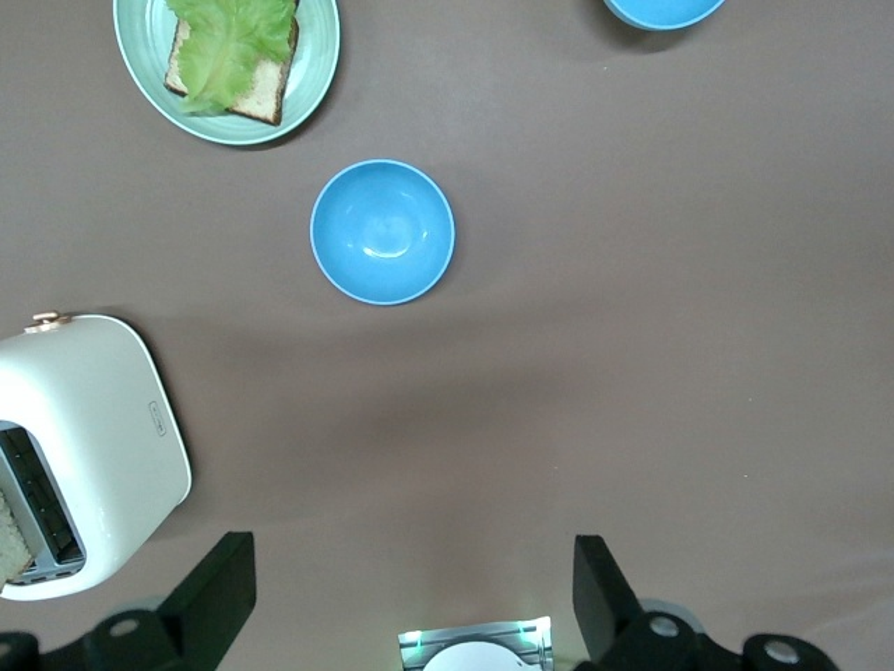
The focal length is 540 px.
Moving the toaster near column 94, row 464 the least distance sideways to touch a side border, which border, left or right, would it touch?
left
A stop to keep the toaster from being dragged toward the gripper should go on which side of the toaster, right or left, in the camera's view?
right
